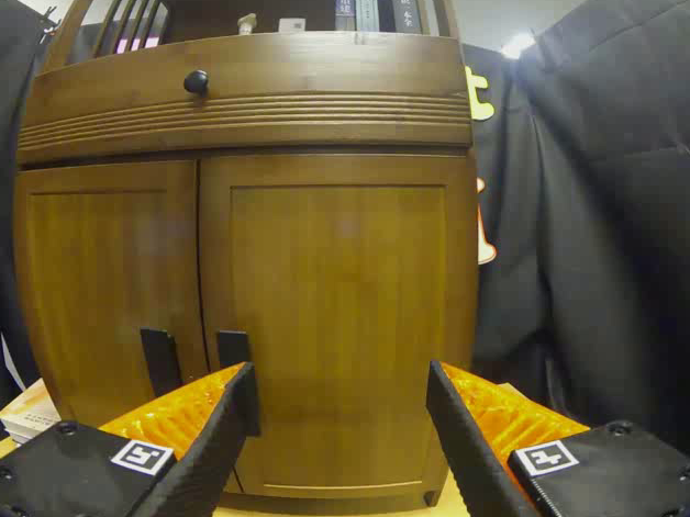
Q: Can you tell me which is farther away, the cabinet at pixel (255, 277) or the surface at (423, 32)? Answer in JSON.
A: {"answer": "surface at (423, 32)"}
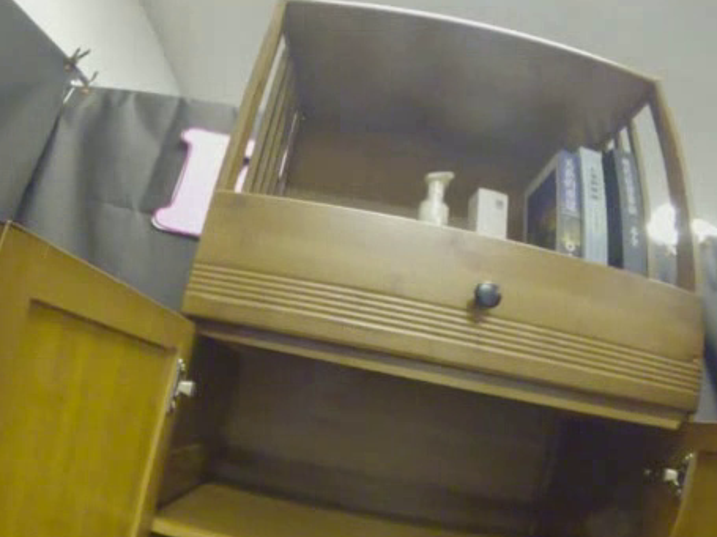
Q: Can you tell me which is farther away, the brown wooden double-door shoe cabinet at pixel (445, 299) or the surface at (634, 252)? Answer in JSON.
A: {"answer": "surface at (634, 252)"}
